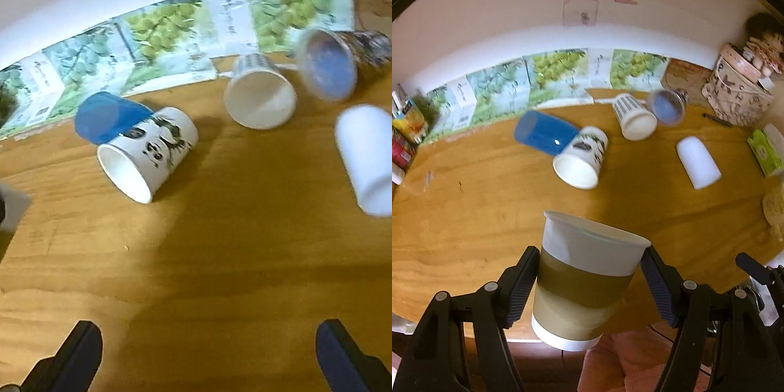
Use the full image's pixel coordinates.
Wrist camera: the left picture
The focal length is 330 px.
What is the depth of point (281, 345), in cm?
22.7
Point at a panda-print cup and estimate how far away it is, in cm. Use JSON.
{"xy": [147, 155], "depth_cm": 28.5}
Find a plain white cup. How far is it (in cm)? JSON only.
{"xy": [381, 158], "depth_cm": 22.2}
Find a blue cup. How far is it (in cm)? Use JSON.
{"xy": [107, 115], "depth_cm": 34.8}
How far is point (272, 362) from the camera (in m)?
0.222
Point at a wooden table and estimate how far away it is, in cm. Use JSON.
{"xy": [232, 266], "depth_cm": 27.0}
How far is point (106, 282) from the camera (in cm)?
29.4
